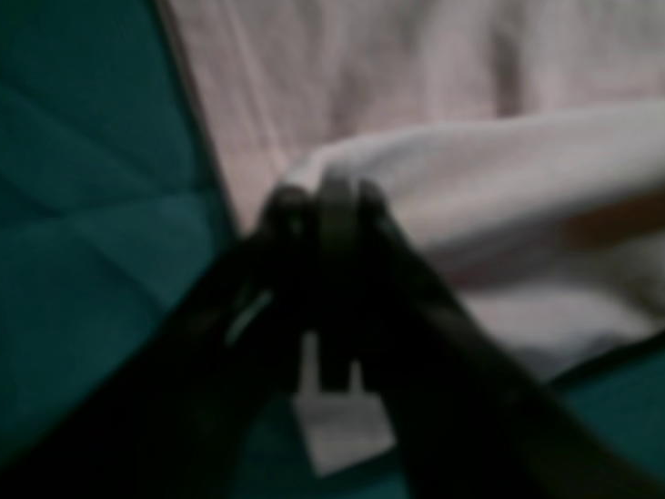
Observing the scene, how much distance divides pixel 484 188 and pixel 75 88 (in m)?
0.163

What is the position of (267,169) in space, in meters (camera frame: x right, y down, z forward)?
(-0.027, -0.032, 0.201)

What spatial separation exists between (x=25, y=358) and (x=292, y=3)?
178 mm

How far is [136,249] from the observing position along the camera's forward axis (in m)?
0.184

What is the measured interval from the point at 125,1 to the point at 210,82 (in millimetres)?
49

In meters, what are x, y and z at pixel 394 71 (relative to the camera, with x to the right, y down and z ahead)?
(0.028, -0.080, 0.223)

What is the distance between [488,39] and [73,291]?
212mm

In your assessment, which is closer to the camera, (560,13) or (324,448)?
(324,448)

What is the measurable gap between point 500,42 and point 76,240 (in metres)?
0.207

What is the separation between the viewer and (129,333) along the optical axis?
177 mm

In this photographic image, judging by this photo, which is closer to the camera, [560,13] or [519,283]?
[519,283]

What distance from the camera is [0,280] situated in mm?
172

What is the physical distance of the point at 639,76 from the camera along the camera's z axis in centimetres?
25.2

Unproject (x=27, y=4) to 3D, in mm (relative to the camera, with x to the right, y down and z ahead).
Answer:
(-121, -97, 196)

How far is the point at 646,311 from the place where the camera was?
0.221m

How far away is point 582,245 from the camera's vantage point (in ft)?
0.713

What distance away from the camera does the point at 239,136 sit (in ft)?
0.662

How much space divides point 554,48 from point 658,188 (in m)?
0.083

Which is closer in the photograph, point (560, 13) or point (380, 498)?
point (380, 498)

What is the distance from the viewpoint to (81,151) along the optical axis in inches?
7.38

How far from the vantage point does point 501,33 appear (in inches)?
9.47
